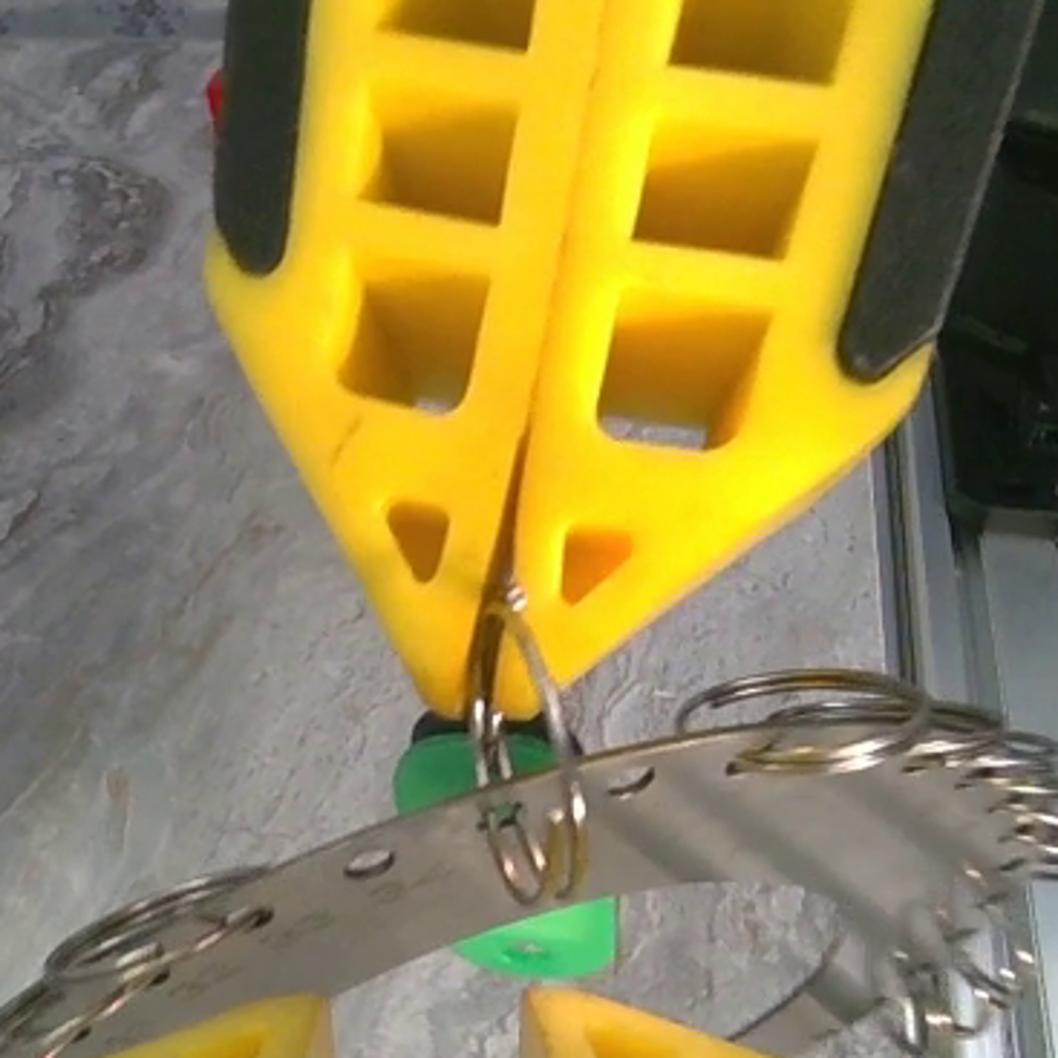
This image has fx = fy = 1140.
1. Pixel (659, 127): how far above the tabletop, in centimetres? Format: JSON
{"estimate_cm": 21.5}
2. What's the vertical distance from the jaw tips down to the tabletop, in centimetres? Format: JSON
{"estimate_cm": 15.8}
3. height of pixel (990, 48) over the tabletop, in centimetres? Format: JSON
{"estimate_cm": 21.9}
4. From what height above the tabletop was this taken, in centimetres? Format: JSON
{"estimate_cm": 25.1}
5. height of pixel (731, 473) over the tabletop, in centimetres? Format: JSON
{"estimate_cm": 19.6}
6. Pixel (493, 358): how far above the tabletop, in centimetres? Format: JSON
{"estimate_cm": 20.3}
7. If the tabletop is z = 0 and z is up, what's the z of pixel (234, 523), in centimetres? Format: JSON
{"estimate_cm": 0.0}
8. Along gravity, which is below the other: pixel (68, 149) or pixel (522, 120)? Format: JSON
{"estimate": "pixel (68, 149)"}
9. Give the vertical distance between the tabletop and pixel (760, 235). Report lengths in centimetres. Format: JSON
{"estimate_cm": 20.5}
